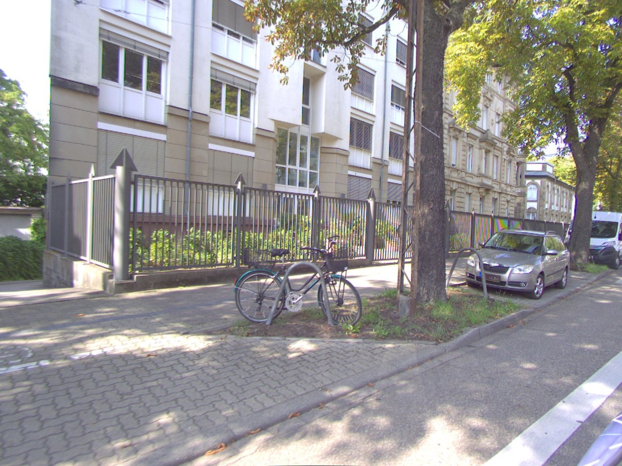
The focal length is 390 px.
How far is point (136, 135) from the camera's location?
41.5 ft

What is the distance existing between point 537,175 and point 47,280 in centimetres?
5206

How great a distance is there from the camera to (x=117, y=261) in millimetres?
6793

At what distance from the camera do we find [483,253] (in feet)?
25.5

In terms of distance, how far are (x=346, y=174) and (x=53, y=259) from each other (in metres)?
13.7

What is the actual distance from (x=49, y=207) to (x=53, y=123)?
90.2 inches

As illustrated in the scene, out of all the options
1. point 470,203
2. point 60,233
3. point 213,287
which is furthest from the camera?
point 470,203

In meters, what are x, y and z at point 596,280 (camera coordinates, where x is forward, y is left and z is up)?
(11.99, -8.95, -1.44)

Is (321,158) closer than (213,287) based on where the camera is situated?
No

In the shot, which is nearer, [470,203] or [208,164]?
[208,164]

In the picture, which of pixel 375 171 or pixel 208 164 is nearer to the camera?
pixel 208 164

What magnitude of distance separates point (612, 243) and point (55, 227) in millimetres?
20198

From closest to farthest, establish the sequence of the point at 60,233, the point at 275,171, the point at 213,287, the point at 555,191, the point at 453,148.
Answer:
1. the point at 213,287
2. the point at 60,233
3. the point at 275,171
4. the point at 453,148
5. the point at 555,191

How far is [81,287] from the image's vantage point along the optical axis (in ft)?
24.2

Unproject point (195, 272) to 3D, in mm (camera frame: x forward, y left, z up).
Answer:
(7759, 2302, -764)

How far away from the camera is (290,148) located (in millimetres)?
21222

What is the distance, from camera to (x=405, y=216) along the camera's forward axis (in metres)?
5.80

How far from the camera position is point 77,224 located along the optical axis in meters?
8.96

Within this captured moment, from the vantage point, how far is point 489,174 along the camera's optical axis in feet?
108

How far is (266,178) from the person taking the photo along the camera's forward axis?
16.4 meters

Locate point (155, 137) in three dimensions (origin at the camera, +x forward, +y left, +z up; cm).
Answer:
(1309, 525, 311)

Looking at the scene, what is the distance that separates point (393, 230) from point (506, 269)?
489 centimetres

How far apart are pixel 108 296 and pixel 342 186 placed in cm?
1476
